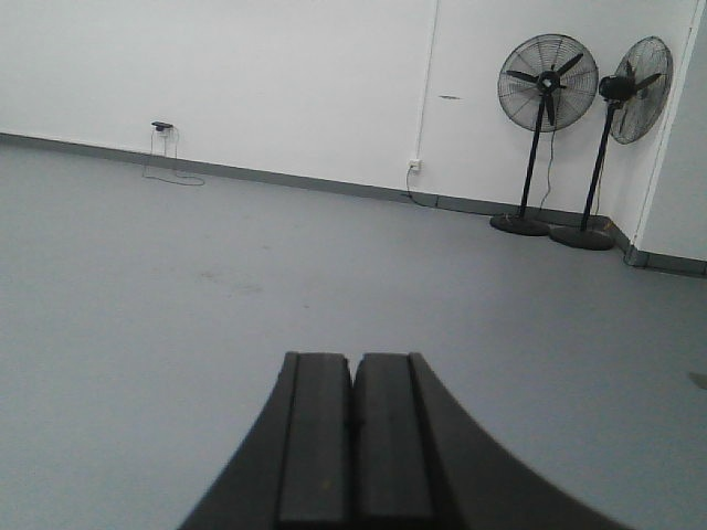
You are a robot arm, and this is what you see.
Which object, the spot at pixel 693,29 or the spot at pixel 677,469, has more distance to the camera?
=> spot at pixel 693,29
Which object, the spot at pixel 442,314 or the spot at pixel 482,229, has more distance to the camera?
=> spot at pixel 482,229
Which object, the spot at pixel 186,29 or the spot at pixel 298,308, has more distance to the camera?
=> spot at pixel 186,29
